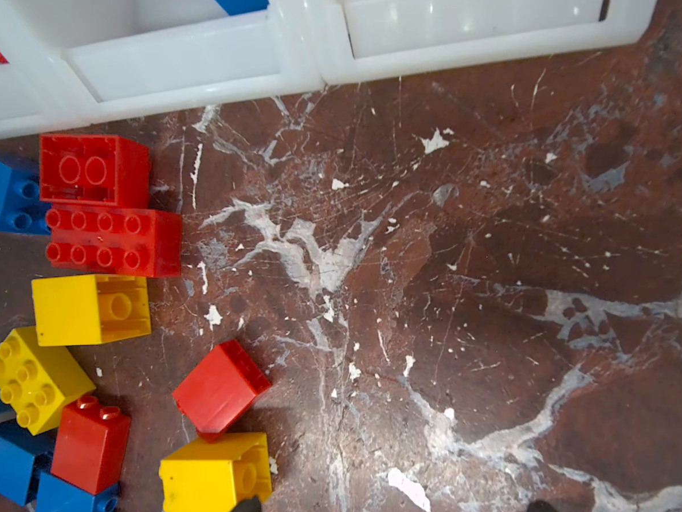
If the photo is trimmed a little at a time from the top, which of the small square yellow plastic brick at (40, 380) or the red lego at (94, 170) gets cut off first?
the red lego
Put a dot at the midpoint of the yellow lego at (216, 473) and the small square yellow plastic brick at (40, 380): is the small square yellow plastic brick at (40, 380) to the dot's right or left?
left
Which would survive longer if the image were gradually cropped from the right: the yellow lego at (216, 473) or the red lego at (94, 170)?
the red lego
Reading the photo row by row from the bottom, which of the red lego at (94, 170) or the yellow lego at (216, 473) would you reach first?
the yellow lego
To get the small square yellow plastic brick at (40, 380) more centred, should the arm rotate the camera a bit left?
yes
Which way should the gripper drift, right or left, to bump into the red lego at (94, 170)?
left
